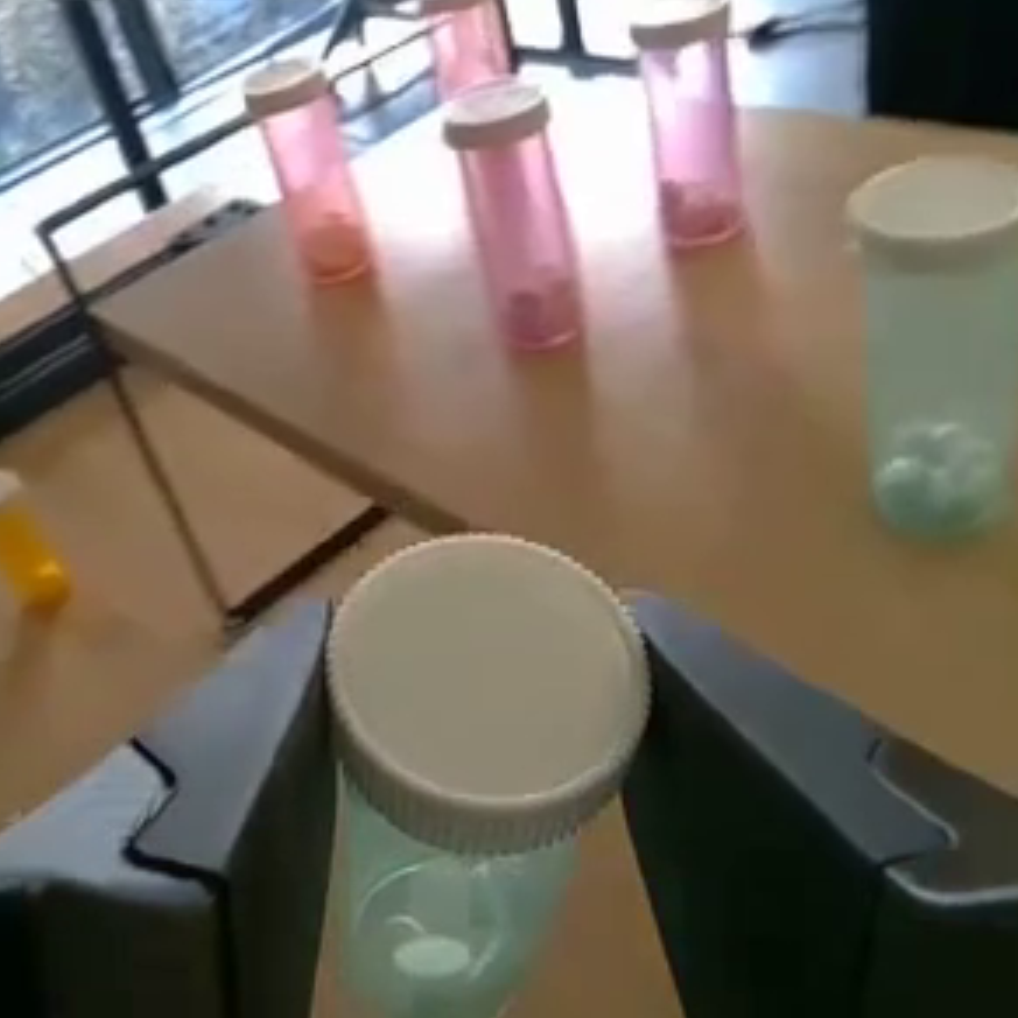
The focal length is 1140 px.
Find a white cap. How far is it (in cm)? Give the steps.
Location: (484, 648)
Opposite edges: (471, 535), (506, 851)
Size in the image = sqrt((506 - 471)^2 + (851 - 535)^2) = 318 px
True size ≈ 2.6 cm
Depth = focal length * true size / size in the image = 1140 * 2.6 / 318 = 9.3 cm
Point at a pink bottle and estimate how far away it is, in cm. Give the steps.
Location: (502, 113)
Opposite edges: (490, 87), (538, 348)
Size in the image = sqrt((538 - 490)^2 + (348 - 87)^2) = 265 px
True size ≈ 6.5 cm
Depth = focal length * true size / size in the image = 1140 * 6.5 / 265 = 28.0 cm
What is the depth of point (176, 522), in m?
0.528
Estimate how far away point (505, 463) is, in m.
0.253
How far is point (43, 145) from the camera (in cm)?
376.3
